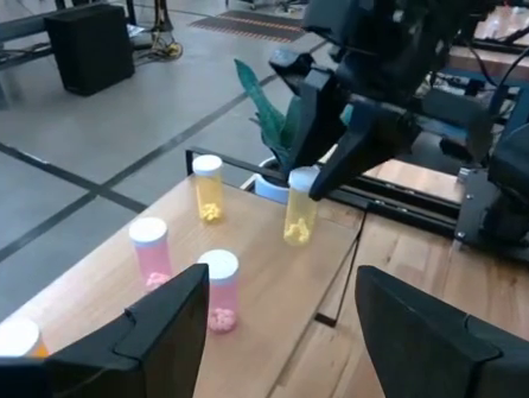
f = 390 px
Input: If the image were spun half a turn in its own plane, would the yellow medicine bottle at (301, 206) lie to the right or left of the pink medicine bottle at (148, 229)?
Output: left
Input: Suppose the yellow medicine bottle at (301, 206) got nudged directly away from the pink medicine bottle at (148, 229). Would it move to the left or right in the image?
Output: right
